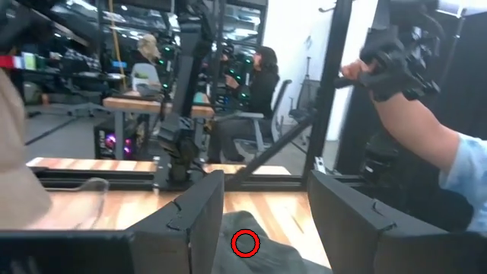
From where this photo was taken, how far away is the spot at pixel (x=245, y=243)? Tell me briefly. Estimated at 35.9cm.
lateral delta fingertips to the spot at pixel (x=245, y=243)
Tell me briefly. 1.1cm to the left to line up with the spot at pixel (x=245, y=243).
